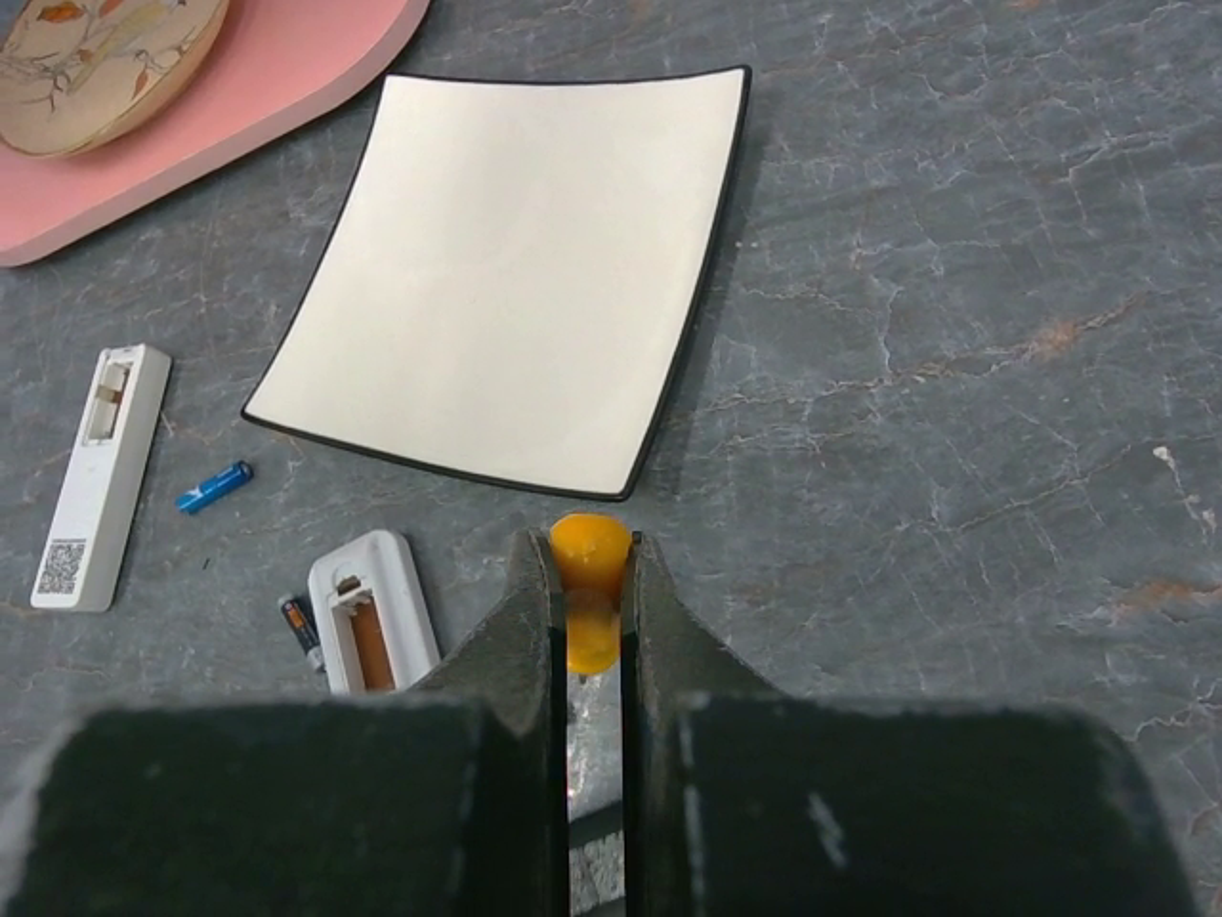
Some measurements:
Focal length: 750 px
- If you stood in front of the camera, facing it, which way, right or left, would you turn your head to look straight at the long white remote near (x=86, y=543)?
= right
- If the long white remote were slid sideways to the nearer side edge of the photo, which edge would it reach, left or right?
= left
